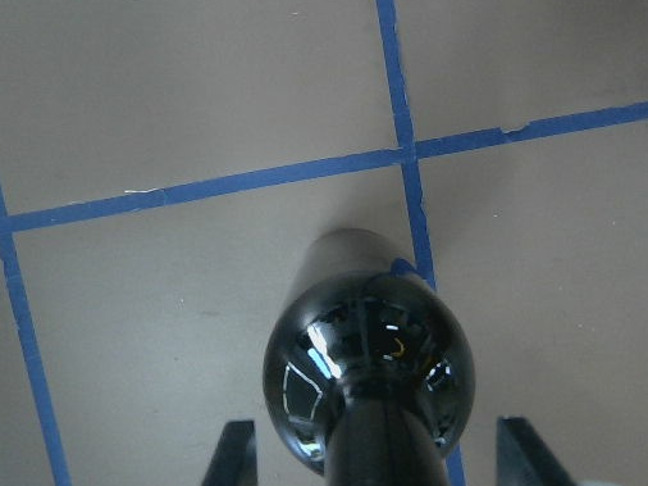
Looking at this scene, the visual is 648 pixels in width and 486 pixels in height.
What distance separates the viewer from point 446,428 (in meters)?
0.188

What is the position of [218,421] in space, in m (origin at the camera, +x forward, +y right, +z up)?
(0.367, -0.065, -0.109)

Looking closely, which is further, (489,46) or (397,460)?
(489,46)

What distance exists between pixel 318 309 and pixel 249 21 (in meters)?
0.204

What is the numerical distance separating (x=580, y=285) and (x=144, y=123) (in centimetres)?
27.2

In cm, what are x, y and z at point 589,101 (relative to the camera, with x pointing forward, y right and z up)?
(33.2, 15.2, 8.0)

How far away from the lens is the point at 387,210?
34.4 cm

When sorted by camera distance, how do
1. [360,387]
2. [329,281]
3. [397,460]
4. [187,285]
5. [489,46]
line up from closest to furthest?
1. [397,460]
2. [360,387]
3. [329,281]
4. [489,46]
5. [187,285]

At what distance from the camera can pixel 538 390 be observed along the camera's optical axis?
0.360 metres

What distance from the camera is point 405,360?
0.586 feet

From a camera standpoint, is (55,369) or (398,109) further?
(55,369)

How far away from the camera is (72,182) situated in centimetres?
34.6

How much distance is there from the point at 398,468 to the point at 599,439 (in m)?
0.290

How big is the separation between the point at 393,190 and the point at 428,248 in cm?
4.0

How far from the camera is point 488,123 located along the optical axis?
33.5cm

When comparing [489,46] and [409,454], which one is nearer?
[409,454]

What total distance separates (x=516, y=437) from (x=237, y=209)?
0.781ft

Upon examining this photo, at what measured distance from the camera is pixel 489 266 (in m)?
0.348

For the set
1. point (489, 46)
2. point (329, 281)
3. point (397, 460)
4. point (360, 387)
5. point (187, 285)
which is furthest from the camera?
point (187, 285)

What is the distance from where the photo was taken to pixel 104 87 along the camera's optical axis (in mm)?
337

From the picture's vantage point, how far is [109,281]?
0.355 metres

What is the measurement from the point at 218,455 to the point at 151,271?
235 mm

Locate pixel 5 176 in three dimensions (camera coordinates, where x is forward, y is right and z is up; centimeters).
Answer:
(34.6, -18.5, 3.9)
